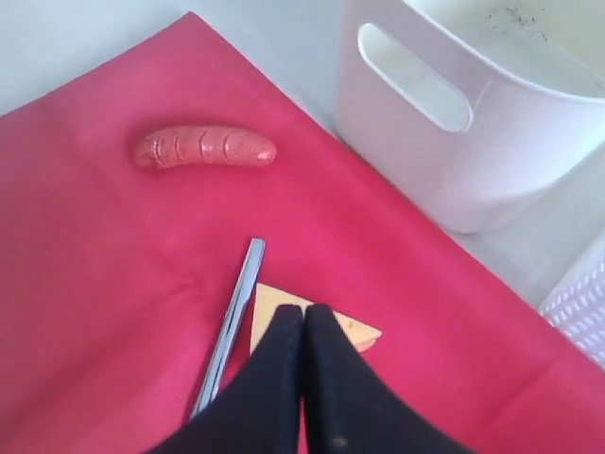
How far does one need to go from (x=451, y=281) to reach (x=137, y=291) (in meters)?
0.188

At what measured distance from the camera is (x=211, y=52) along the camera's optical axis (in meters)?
0.371

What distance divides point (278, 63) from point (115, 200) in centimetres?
17.4

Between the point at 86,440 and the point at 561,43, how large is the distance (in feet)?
1.486

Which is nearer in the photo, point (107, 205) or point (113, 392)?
point (113, 392)

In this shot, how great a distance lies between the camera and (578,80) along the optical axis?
1.281 ft

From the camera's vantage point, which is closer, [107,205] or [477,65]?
[477,65]

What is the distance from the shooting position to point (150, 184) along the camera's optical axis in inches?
12.32

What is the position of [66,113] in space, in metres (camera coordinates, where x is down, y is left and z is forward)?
(-0.069, 0.168, 0.338)

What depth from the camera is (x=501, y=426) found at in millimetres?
247

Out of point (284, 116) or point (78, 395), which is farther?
point (284, 116)

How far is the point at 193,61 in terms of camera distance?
366 mm

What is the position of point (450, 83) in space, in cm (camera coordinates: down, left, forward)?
(-5.8, -6.9, 21.7)

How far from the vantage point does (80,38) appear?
0.391 meters

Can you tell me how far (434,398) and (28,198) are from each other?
0.901 feet

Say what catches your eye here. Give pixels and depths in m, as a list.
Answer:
- silver table knife [230,322]: 0.268 m
- cheese wedge [356,334]: 0.243 m

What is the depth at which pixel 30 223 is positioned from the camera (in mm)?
294

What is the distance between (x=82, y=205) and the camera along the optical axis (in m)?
0.302
